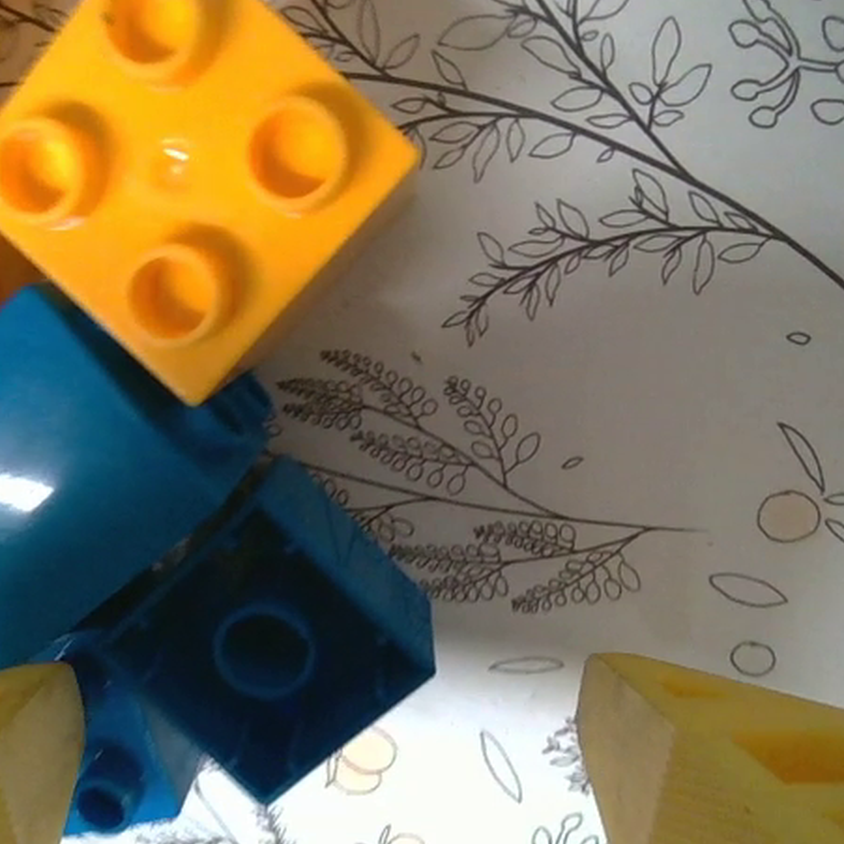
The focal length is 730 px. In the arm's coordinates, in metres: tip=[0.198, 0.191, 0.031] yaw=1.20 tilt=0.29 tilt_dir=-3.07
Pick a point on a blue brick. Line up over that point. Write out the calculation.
Blue brick: pixel (261, 657)
Going straight down, the gripper lands at: (332, 683)
Error right in the picture ≈ -0.010 m
Error up in the picture ≈ 0.003 m
Picture right, in the arm's axes = (cos(yaw), sin(yaw)) = (cos(1.20), sin(1.20)) = (0.362, 0.932)
Picture up, in the arm's axes = (-sin(yaw), cos(yaw)) = (-0.932, 0.362)
Move = error right · picture right + error up · picture up = -0.010 · (0.362, 0.932) + 0.003 · (-0.932, 0.362) = (-0.006, -0.008) m
Target = tip + move = (0.198, 0.191) + (-0.006, -0.008) = (0.192, 0.183) m
Length of the move = √((-0.006)² + (-0.008)²) = 0.010 m
Already lined up (within 0.02 m)? 0.010 < 0.02, so yes
